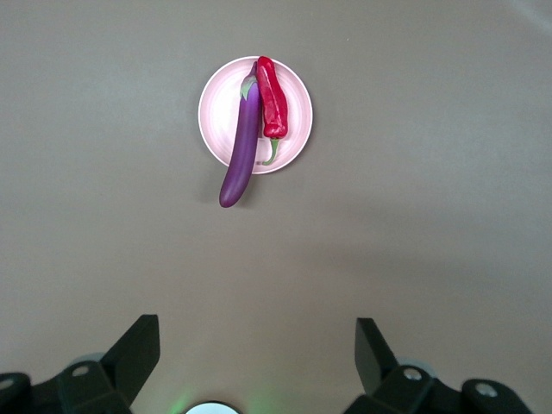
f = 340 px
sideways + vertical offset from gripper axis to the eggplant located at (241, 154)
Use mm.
53 millimetres to the left / 120 millimetres up

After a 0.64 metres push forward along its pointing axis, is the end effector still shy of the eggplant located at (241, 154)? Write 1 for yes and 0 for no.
0

